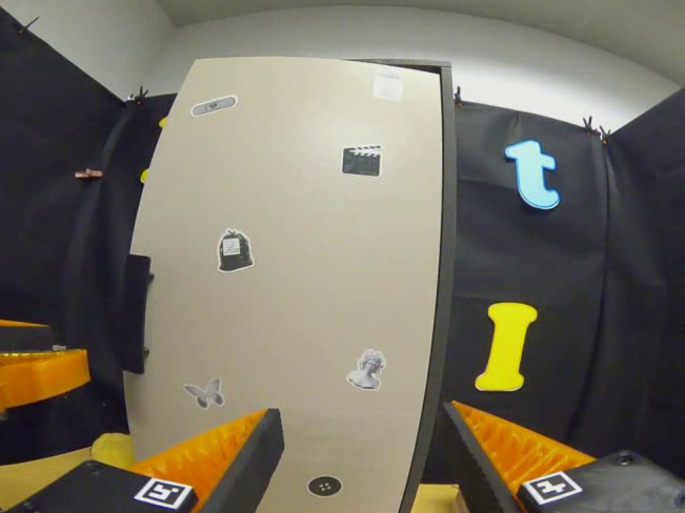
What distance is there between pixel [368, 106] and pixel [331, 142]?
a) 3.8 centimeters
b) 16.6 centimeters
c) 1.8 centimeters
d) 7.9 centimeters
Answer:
d
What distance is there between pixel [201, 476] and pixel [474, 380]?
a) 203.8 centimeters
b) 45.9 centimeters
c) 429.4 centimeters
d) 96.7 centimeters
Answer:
d
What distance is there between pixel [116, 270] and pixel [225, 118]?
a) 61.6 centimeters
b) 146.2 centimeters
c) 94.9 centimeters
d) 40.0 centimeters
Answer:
c
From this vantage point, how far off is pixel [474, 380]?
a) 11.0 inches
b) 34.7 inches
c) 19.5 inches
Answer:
b
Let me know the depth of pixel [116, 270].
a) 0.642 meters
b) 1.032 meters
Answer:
b
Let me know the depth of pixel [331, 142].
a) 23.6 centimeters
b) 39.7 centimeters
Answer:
b
